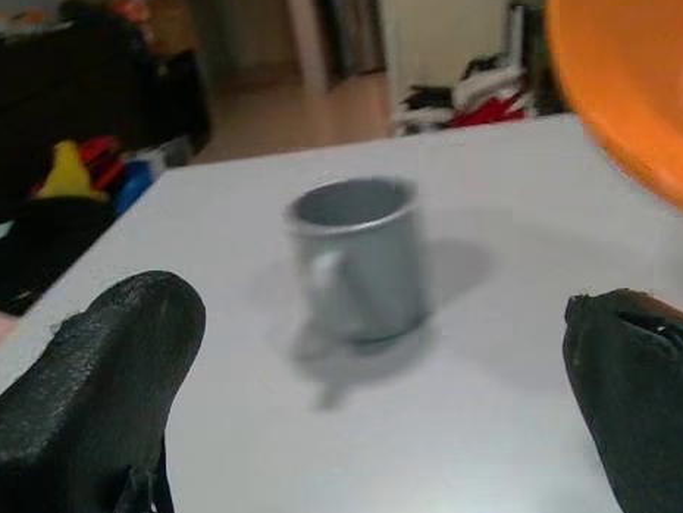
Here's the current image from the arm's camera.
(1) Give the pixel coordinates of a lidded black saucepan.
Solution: There isn't a lidded black saucepan in this view.
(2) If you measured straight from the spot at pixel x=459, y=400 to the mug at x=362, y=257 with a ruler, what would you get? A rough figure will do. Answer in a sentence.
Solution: I get 9 cm.
